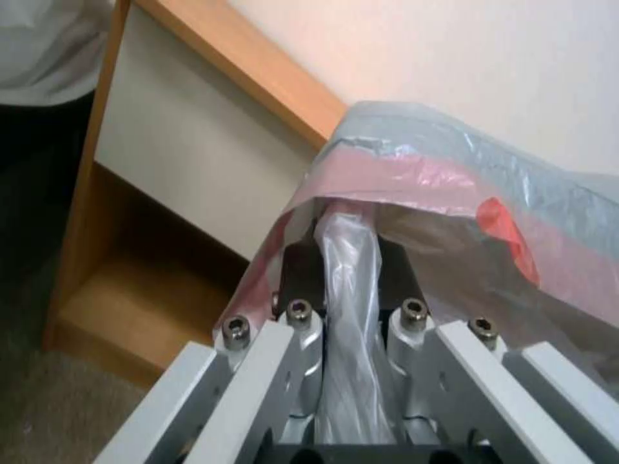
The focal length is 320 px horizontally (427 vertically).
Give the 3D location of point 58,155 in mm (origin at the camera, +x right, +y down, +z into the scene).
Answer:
(-463, -106, 577)

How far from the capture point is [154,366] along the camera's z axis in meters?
0.49

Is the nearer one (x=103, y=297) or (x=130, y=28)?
(x=130, y=28)

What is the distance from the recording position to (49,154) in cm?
55.3

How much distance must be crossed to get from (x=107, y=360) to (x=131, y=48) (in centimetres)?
36.0

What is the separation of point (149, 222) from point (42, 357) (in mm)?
260

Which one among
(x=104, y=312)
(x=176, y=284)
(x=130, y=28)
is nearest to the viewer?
(x=130, y=28)

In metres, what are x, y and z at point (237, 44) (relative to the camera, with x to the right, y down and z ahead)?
(-0.088, -0.175, 0.390)

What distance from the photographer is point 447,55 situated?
641 mm

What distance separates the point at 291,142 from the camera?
0.35m

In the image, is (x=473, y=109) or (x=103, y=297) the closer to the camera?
(x=103, y=297)

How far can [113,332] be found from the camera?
18.90 inches

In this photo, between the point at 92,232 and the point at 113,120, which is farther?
the point at 92,232

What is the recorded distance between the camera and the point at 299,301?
9.7 centimetres

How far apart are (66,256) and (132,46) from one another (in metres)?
0.24

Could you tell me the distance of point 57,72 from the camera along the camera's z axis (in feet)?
1.16

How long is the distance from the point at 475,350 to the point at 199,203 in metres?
0.35

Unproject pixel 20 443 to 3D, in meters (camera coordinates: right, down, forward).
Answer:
(-0.366, 0.202, 0.396)

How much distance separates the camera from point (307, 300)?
0.336ft

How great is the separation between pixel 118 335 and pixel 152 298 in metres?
0.08

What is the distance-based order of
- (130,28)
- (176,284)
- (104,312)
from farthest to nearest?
(176,284), (104,312), (130,28)

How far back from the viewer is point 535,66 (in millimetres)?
652

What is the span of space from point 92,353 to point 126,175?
25.0cm
